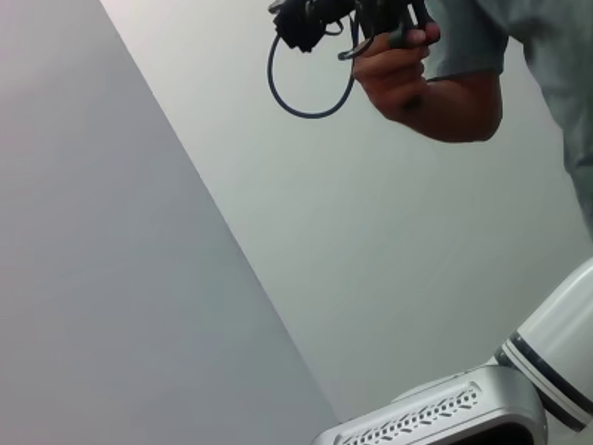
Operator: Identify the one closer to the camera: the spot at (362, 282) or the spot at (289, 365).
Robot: the spot at (289, 365)
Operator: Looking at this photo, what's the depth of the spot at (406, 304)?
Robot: 2.140 m
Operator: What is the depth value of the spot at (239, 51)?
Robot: 2.198 m
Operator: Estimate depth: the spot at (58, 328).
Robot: 0.769 m
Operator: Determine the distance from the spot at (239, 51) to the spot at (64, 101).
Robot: 1.435 m
